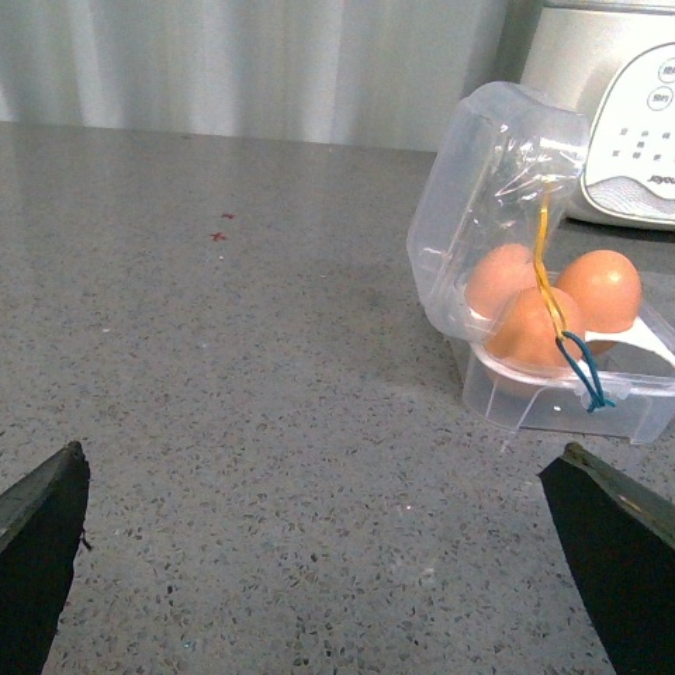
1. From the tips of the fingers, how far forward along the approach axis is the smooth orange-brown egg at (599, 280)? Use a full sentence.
The axial distance from the jaws to the smooth orange-brown egg at (599, 280) is 17.6cm.
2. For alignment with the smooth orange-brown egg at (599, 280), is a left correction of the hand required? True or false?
false
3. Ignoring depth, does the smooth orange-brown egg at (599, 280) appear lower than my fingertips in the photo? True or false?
False.
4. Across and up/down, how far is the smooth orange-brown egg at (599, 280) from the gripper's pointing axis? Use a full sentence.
The alignment correction needed for the smooth orange-brown egg at (599, 280) in the end effector's frame is 15.6cm to the right and 4.0cm down.
